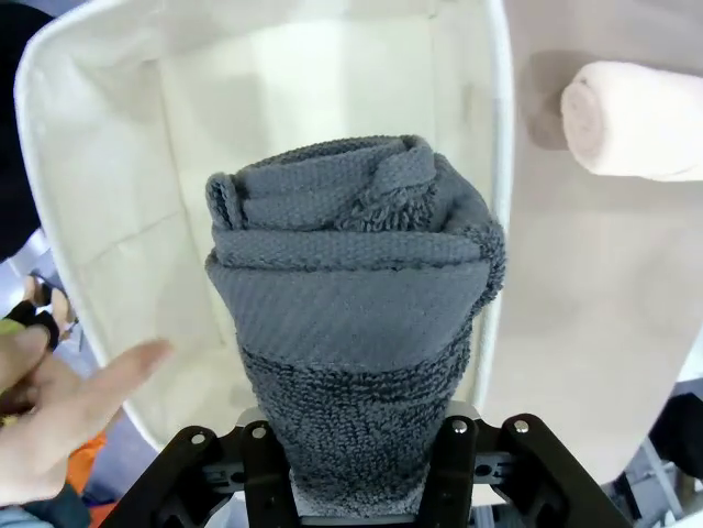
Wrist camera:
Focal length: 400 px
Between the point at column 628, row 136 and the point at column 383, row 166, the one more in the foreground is the point at column 383, row 166.
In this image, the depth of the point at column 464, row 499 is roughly 7.8 centimetres.
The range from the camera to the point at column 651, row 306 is 31.4 centimetres.
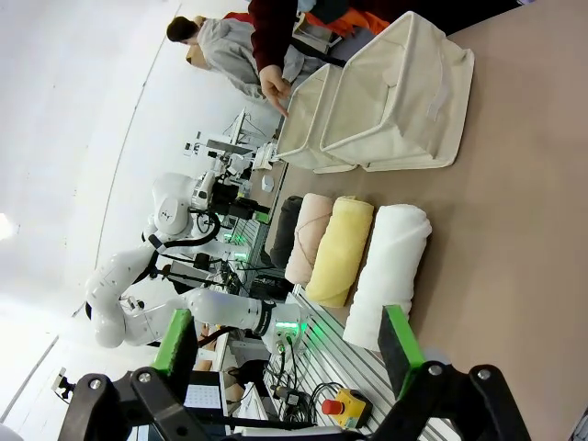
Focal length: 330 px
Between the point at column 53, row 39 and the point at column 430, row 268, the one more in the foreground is the point at column 430, row 268.
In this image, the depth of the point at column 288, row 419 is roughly 97.7 centimetres.
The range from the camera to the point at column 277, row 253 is 111.1 centimetres.
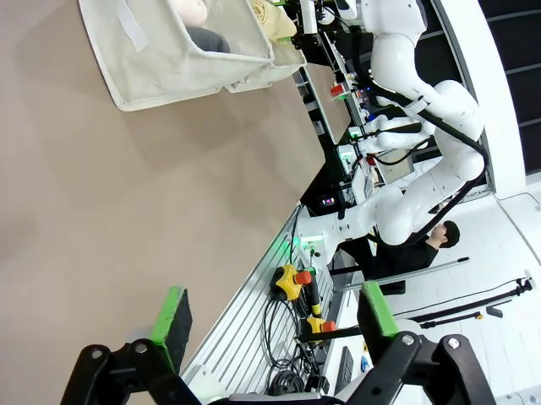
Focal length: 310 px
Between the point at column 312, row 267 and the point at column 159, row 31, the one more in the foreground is the point at column 159, row 31.
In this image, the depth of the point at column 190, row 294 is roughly 38.5 centimetres.
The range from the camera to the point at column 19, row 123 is 22.2 centimetres.
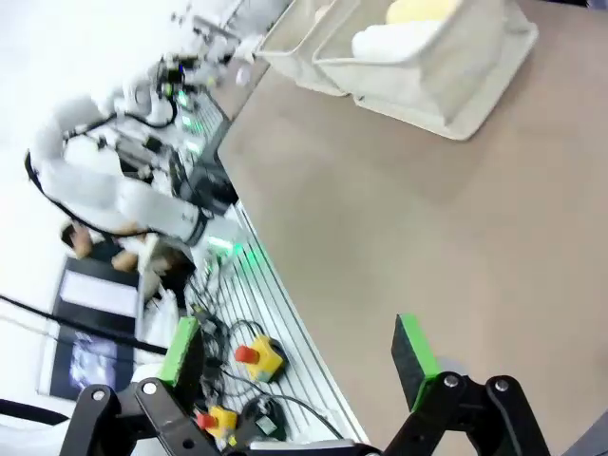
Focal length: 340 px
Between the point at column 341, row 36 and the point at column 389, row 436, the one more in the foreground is the point at column 389, row 436.
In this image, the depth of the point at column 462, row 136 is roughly 37.1 centimetres.
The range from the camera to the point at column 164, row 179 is 250.9 centimetres.
